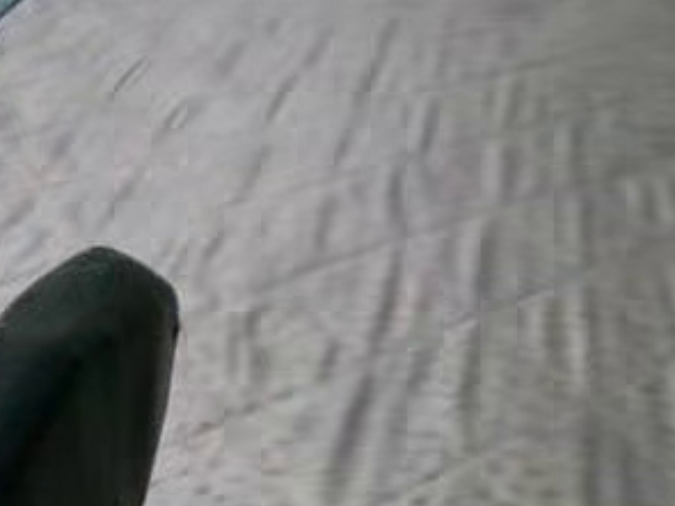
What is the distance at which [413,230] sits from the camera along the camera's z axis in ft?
2.345

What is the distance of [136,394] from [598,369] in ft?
1.810

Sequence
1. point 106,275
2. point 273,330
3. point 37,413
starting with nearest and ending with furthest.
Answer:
1. point 37,413
2. point 106,275
3. point 273,330

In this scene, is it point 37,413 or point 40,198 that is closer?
point 37,413

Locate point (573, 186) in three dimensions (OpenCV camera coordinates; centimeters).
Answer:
(20.3, -5.6, 77.8)

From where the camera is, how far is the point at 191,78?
2.929ft

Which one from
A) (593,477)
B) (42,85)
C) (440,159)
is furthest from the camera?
(42,85)

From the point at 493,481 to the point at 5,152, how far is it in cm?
49.1

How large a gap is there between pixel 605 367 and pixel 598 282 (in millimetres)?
91

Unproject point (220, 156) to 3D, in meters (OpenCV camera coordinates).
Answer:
(-0.095, -0.080, 0.786)

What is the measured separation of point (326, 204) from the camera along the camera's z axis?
737mm

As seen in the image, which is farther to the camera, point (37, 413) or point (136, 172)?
point (136, 172)

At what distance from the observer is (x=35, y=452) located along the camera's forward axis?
2.64 inches

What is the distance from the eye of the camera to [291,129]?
824mm

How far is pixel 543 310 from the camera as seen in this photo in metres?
0.646

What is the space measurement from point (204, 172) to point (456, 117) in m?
0.245

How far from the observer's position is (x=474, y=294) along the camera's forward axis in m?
0.658

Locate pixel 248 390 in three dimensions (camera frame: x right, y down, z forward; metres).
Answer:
(-0.053, 0.085, 0.576)

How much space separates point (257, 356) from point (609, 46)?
610 mm

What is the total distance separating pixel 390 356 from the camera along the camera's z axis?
0.603 m

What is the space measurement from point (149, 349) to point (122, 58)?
34.32 inches

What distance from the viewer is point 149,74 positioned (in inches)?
35.21

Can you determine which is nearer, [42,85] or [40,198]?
[40,198]
